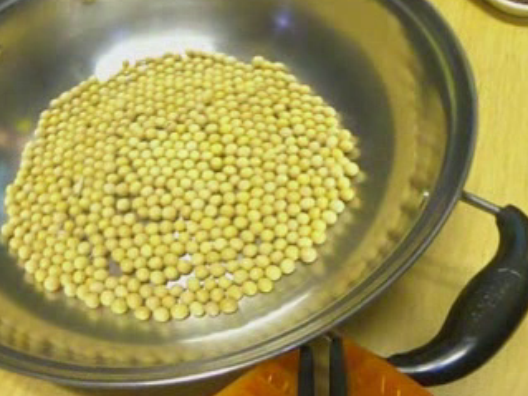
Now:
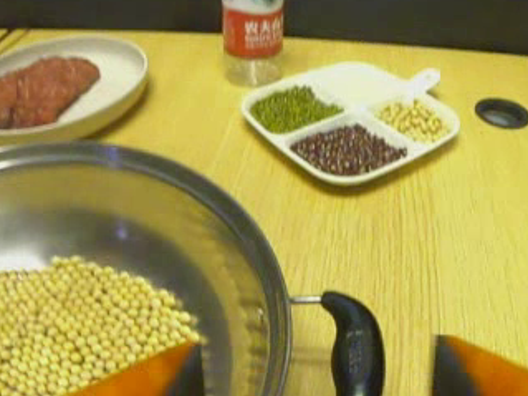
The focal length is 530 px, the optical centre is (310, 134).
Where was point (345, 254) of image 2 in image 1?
[518, 76]
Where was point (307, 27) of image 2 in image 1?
out of view
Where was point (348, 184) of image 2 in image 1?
[521, 13]
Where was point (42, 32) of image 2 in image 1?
out of view
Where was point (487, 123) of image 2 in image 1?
out of view
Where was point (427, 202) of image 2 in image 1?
out of view
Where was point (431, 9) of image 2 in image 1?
out of view
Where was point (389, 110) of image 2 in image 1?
out of view
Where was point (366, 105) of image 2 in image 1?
out of view
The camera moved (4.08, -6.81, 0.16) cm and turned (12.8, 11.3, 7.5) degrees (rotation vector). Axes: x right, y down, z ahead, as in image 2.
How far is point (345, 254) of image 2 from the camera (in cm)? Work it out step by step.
In image 1: (518, 76)
Lens distortion: too large to triangulate
Depth by eye ≈ 33.2 cm
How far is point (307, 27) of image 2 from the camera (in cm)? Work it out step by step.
In image 1: out of view, so can't triangulate
Depth by eye ≈ 61.5 cm
